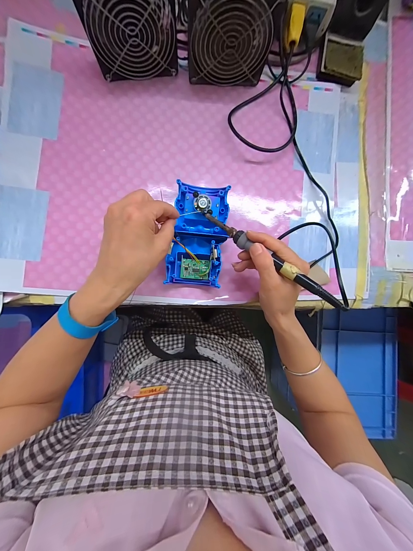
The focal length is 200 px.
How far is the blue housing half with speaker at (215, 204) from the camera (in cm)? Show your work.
Edges: (177, 179), (225, 236)
Real size ≈ 11.5 cm
Apparent size = √((225 − 177)² + (236 − 179)²) = 75 px
Distance = focal length × real size / apparent size = 200 × 11.5 / 75 = 30.7 cm
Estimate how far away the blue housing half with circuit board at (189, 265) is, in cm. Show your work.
Edges: (165, 258), (221, 263)
Real size ≈ 8.7 cm
Apparent size = √((221 − 165)² + (263 − 258)²) = 56 px
Distance = focal length × real size / apparent size = 200 × 8.7 / 56 = 31.1 cm
